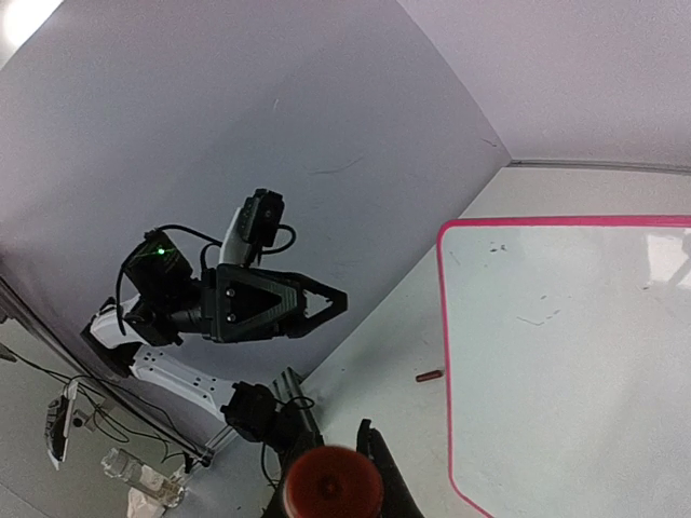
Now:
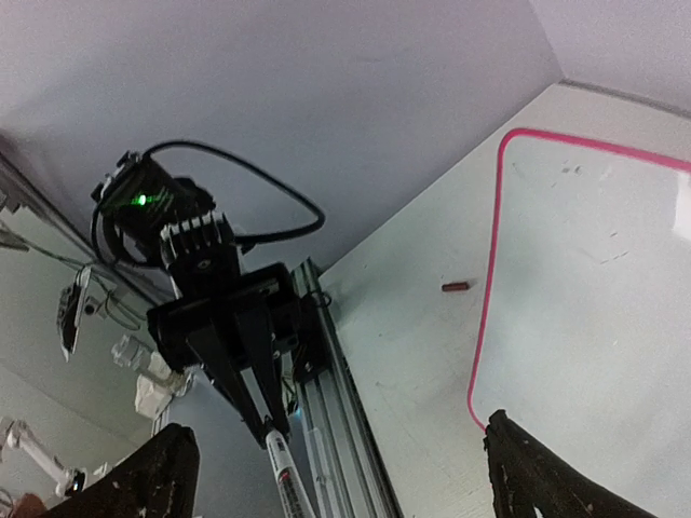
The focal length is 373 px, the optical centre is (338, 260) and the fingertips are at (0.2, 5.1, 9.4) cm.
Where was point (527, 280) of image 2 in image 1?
[480, 354]
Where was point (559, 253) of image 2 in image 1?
[501, 324]
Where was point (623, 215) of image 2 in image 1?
[548, 278]
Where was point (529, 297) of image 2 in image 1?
[484, 369]
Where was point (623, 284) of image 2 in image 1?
[559, 340]
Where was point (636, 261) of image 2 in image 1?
[566, 317]
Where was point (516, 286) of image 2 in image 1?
[473, 362]
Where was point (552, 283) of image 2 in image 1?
[500, 352]
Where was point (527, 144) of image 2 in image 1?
[459, 233]
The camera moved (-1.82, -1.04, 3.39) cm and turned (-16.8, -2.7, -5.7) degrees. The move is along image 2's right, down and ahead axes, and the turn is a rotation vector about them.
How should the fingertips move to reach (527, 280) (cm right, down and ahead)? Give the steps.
Same point in image 1: (480, 354)
Lens distortion: too large to triangulate
Depth by eye ≈ 26.4 cm
Right of the camera ≈ 14.7 cm
Down from the camera ≈ 1.5 cm
Offset = (right, down, depth) - fingertips = (14.7, 1.5, 26.4) - (0.2, 5.1, 9.4) = (14.5, -3.6, 17.0) cm
Would the fingertips close on that exact spot? no
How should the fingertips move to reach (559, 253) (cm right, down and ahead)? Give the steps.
Same point in image 1: (501, 324)
Lens distortion: too large to triangulate
Depth by eye ≈ 22.8 cm
Right of the camera ≈ 15.4 cm
Down from the camera ≈ -0.5 cm
Offset = (right, down, depth) - fingertips = (15.4, -0.5, 22.8) - (0.2, 5.1, 9.4) = (15.2, -5.6, 13.4) cm
Would the fingertips close on that exact spot? no
